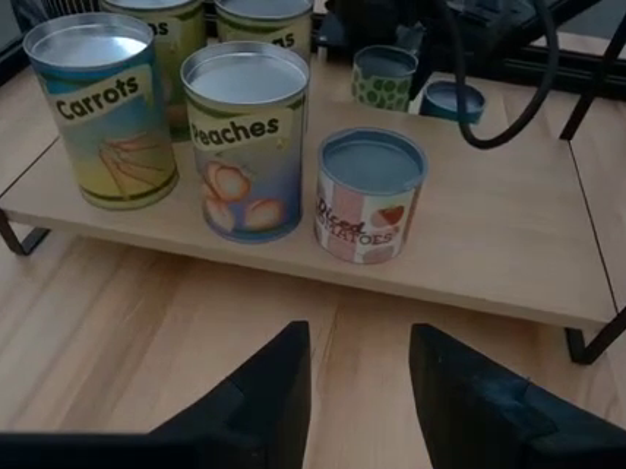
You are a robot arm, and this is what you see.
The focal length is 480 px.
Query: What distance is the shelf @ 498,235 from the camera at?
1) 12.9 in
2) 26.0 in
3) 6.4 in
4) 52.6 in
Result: 1
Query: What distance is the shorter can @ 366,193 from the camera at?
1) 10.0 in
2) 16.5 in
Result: 1
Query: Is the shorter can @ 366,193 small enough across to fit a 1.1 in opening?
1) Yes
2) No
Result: 2
